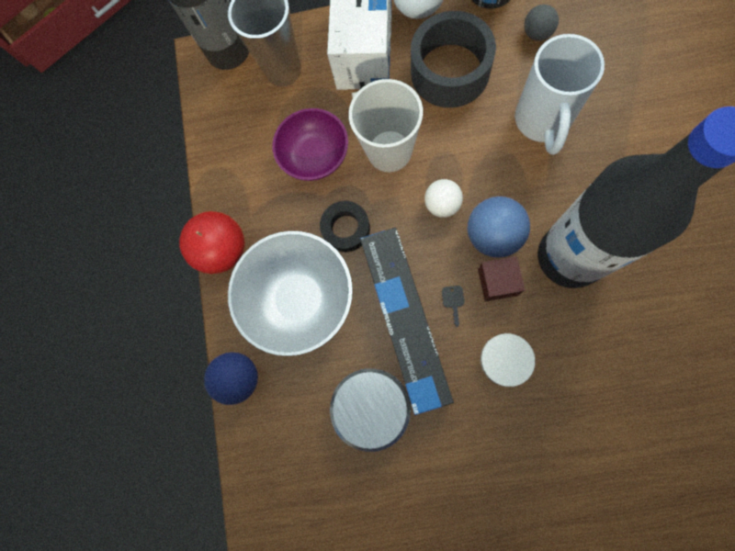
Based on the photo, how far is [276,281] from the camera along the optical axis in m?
0.604

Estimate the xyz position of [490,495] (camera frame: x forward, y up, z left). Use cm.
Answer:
(54.2, -23.2, -12.9)

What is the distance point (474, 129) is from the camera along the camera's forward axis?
62.3 cm

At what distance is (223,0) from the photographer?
0.581 meters

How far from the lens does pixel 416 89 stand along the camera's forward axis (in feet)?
2.083

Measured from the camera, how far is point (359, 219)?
59.4 cm

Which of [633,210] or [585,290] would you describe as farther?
[585,290]

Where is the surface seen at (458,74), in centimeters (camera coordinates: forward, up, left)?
(64.0, 25.0, -11.4)

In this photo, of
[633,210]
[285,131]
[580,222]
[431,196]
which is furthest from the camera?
[285,131]

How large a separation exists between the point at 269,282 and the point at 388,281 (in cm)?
14.4

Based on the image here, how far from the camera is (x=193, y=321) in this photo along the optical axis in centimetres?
132.2

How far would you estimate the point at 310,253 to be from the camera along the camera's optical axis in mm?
591

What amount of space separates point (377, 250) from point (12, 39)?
146.5 cm

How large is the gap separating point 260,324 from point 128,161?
3.524 feet

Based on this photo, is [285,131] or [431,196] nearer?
[431,196]

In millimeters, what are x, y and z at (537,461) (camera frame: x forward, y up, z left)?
(544, -197, -179)

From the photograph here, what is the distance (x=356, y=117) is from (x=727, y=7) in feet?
1.576

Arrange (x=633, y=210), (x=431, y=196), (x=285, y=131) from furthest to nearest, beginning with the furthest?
(x=285, y=131), (x=431, y=196), (x=633, y=210)

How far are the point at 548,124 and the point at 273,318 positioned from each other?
1.243ft

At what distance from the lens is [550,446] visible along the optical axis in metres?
0.546

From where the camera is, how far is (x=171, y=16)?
4.950 ft

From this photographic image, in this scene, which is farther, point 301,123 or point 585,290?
point 301,123

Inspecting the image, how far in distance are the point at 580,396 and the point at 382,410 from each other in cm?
21.4
